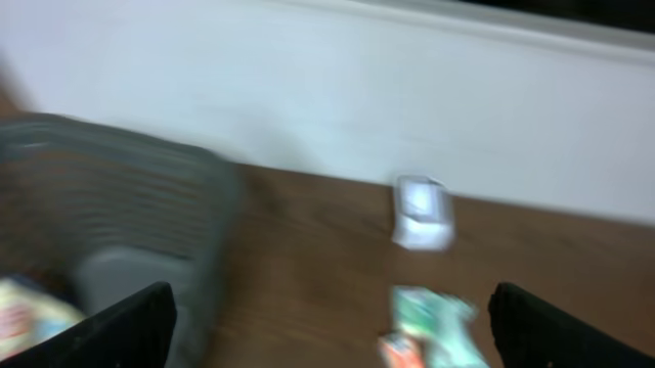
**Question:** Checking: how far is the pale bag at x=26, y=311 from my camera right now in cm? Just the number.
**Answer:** 40.5

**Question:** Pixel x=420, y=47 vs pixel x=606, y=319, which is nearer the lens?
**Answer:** pixel x=420, y=47

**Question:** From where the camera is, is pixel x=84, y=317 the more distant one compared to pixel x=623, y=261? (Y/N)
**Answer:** N.

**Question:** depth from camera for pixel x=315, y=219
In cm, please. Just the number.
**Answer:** 66.8

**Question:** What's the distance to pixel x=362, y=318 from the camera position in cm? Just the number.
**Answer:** 55.4

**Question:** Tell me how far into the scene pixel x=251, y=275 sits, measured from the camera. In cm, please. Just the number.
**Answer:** 57.7

